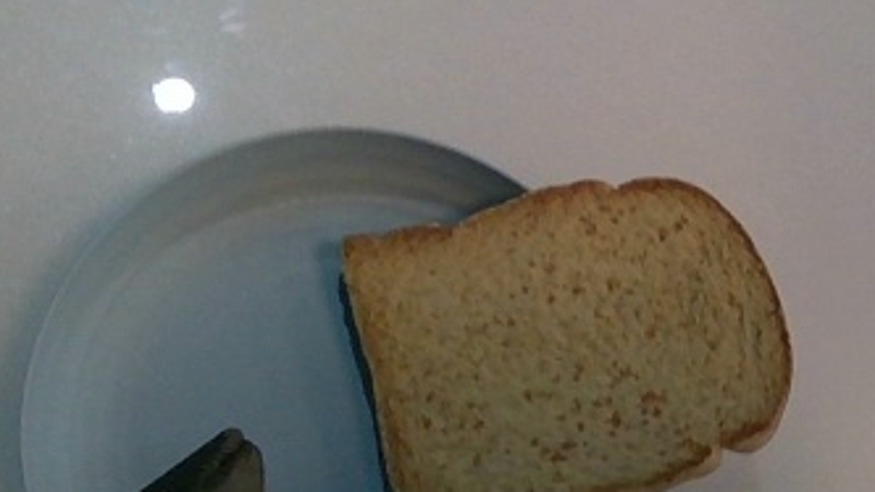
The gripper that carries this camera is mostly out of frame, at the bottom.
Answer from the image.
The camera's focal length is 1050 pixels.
> How much left-right adjustment before the fingers are lined up with the plate seen at (177, 361)?
14.3 centimeters to the left
> What side-to-side motion aligns the claw with the bread seen at (563, 361)?
1.8 centimeters to the left
> Distance the end effector must still advance to come level with the bread seen at (563, 361)?
20.5 centimeters
